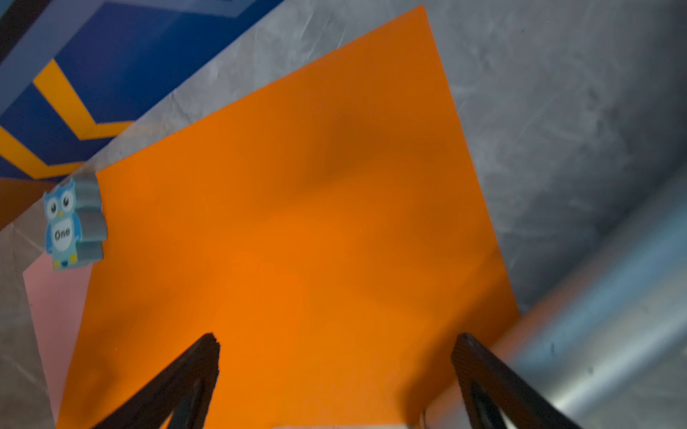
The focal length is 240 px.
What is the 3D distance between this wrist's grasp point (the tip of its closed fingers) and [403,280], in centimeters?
5.9

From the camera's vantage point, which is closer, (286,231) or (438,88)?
(438,88)

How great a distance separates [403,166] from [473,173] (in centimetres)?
3.7

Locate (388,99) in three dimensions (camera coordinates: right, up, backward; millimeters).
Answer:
(32, 62, -145)

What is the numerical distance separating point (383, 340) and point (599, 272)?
10.0cm

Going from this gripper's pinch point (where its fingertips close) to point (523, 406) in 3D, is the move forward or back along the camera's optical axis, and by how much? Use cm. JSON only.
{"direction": "back", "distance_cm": 3.4}

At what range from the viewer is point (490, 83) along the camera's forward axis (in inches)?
5.08

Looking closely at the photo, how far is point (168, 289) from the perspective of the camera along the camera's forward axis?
0.195 m

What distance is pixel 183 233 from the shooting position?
0.631 feet

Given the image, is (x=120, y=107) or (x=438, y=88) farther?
(x=120, y=107)

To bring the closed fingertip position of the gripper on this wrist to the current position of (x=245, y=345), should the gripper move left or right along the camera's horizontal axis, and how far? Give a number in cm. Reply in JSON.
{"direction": "left", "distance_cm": 6.4}

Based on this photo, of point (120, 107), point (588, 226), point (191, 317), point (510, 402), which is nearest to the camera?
point (510, 402)

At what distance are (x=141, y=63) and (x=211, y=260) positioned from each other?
16.0cm

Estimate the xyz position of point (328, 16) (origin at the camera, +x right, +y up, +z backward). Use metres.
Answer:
(-0.005, 0.120, -0.161)

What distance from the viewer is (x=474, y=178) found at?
0.129 metres

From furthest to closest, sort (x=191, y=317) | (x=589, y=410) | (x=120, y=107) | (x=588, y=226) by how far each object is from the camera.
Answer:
(x=120, y=107) → (x=191, y=317) → (x=588, y=226) → (x=589, y=410)

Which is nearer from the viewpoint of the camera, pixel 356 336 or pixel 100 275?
pixel 356 336

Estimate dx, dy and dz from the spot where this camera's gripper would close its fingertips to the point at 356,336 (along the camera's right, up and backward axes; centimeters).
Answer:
(1.2, -2.1, -5.0)

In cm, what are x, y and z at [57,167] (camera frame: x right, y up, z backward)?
(-29.7, 4.1, -25.6)

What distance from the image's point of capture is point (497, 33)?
0.423 feet

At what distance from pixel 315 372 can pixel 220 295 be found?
8.5 cm

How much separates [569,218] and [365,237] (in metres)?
0.100

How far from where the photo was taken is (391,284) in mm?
140

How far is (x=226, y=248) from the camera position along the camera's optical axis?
0.178m

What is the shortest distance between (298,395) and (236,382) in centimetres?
4.9

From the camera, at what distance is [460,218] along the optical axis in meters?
0.130

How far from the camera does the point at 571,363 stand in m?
0.090
